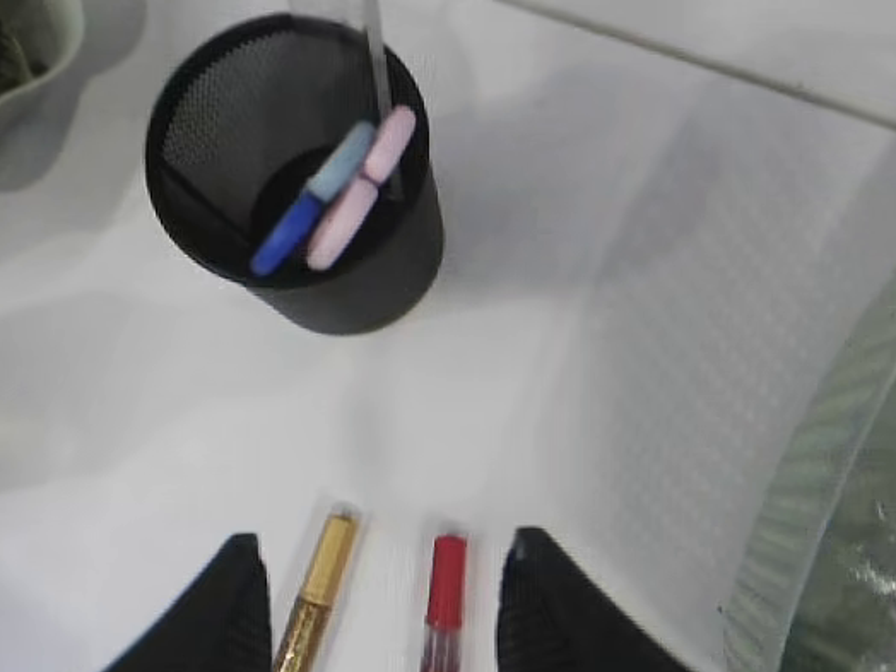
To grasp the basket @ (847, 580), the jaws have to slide right.
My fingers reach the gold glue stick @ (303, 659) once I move 1.0 inches left, 5.9 inches down and 5.6 inches forward.
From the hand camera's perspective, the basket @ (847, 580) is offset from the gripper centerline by 4.1 inches down.
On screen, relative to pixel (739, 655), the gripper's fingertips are higher.
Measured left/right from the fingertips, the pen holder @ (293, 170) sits 1.1 inches left.
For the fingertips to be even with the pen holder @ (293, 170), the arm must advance 9.1 inches.
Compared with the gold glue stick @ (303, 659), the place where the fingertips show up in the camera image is higher.
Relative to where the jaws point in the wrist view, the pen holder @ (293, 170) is 0.5 inches up.
